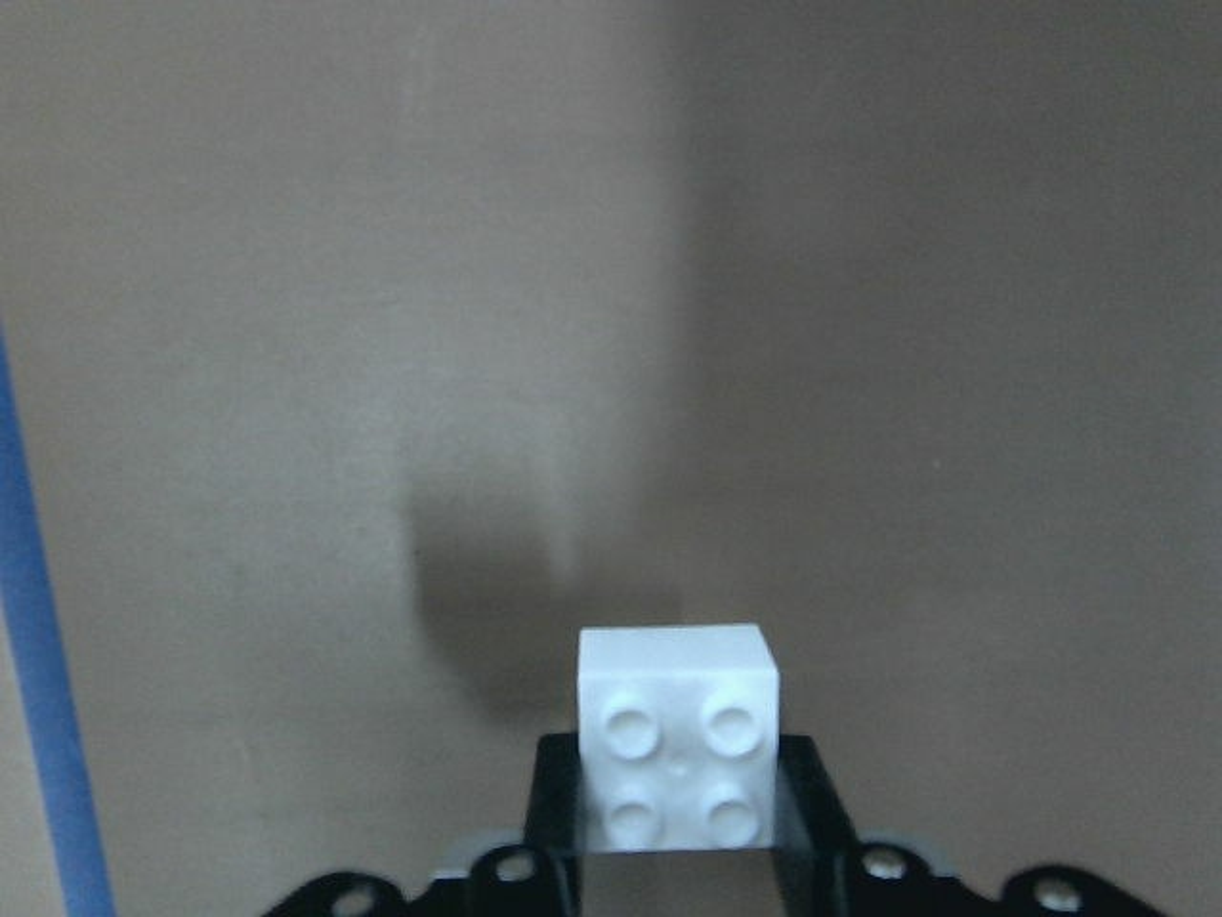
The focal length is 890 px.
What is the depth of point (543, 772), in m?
0.14
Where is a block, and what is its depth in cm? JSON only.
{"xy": [676, 702], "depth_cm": 14.5}
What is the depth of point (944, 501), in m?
0.20
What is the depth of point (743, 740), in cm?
14.5
